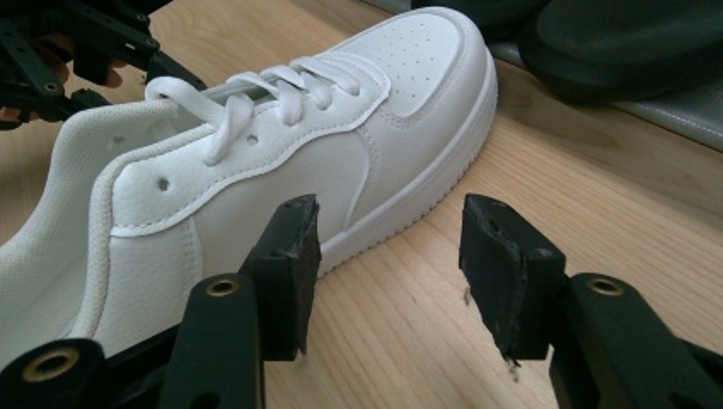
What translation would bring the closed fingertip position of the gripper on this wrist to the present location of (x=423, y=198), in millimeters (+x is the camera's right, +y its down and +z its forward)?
(22, -9, 66)

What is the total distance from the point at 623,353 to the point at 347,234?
0.391 ft

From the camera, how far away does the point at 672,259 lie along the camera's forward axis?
0.491ft

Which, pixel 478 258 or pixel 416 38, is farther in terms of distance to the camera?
pixel 416 38

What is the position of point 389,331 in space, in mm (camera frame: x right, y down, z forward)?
(13, 56, 162)

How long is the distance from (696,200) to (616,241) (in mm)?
40

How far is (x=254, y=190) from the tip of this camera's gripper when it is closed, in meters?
0.051

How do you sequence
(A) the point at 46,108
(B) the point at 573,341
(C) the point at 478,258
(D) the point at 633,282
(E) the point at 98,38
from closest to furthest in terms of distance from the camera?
(B) the point at 573,341 → (C) the point at 478,258 → (D) the point at 633,282 → (A) the point at 46,108 → (E) the point at 98,38

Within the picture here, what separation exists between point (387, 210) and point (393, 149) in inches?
1.13

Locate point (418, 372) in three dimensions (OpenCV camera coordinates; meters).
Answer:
(0.024, 0.068, 0.150)

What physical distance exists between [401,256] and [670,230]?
0.115 metres

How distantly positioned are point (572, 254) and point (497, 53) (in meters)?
0.142

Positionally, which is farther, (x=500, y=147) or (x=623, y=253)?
(x=500, y=147)

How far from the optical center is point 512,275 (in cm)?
7.4

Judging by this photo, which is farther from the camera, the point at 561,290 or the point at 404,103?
the point at 404,103

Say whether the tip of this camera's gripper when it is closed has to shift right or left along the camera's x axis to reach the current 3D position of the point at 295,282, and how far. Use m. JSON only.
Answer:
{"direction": "left", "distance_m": 0.021}

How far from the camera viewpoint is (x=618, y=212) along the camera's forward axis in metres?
0.166

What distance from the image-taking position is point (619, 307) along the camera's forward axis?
0.064m

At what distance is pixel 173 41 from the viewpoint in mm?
374

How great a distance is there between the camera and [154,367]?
63mm

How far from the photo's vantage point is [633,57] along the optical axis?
169mm

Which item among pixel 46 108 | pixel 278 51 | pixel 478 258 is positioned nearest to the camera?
pixel 478 258

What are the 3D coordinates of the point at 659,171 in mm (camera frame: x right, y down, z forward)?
(140, -15, 172)

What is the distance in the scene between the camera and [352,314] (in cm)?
17.0

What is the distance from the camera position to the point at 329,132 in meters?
0.145

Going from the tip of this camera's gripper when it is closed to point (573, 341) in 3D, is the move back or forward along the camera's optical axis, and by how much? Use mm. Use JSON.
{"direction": "back", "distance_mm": 45}

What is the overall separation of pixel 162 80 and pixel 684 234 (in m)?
0.218
